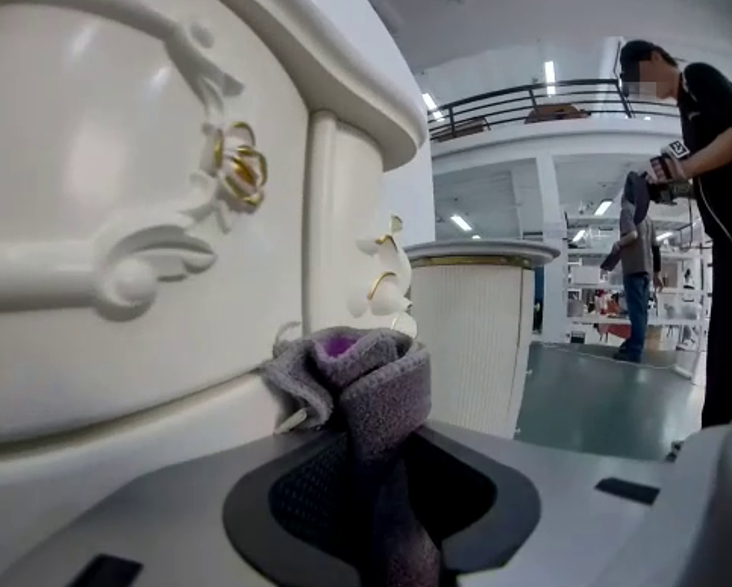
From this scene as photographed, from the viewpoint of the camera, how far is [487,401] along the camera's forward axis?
54.7cm

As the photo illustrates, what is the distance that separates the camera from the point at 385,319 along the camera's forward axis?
123 mm

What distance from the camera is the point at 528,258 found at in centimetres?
49.9

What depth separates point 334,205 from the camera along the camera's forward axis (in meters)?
0.10

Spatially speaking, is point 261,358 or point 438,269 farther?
point 438,269

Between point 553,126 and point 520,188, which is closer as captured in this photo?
point 553,126

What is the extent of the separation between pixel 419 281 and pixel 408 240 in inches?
18.12

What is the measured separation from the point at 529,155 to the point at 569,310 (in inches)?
79.77

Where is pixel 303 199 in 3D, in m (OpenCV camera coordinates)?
(-0.027, -0.041, 0.095)

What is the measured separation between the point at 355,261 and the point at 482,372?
0.59 meters

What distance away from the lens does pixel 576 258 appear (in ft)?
7.56

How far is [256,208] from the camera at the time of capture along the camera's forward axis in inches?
2.56

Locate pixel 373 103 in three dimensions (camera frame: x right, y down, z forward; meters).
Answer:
(0.003, -0.099, 0.102)

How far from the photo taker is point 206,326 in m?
0.05

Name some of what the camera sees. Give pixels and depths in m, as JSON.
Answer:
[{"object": "soft grey-purple cloth", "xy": [352, 378], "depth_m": 0.092}]

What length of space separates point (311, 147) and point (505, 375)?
0.67 metres

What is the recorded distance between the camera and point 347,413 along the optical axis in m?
0.09
